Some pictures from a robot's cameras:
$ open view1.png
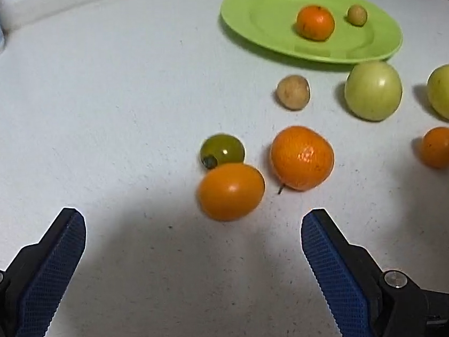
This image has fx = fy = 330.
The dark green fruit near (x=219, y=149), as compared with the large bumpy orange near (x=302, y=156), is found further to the left in the image.
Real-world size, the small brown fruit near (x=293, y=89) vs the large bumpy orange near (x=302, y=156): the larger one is the large bumpy orange.
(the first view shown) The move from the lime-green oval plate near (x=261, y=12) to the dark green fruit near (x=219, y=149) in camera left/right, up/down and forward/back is 7 cm to the left, 16 cm down and 18 cm back.
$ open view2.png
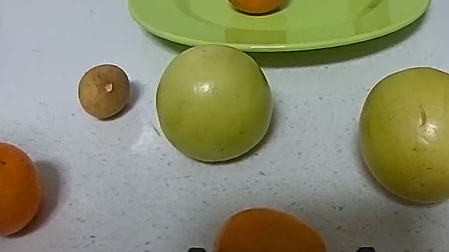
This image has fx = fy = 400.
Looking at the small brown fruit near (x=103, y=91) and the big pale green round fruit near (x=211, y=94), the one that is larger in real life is the big pale green round fruit.
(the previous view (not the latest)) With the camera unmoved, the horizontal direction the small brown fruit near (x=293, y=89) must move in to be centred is left.
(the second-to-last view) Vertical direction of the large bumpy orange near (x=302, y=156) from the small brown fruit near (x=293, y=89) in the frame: down
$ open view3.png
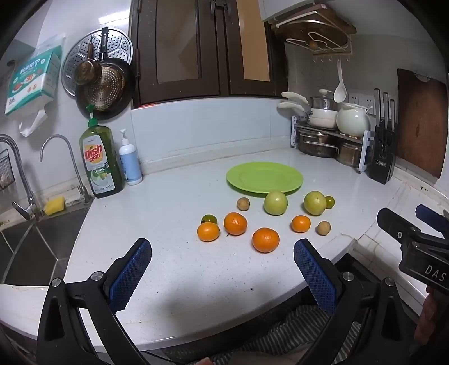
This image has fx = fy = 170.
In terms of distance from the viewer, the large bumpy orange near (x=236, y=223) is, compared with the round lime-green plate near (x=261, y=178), closer.
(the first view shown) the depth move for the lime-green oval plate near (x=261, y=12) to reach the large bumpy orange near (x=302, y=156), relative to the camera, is closer
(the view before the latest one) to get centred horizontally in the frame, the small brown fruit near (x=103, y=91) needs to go right.
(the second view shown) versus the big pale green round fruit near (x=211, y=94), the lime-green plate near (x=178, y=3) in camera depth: farther
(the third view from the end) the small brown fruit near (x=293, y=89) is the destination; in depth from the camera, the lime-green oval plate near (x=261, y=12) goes closer
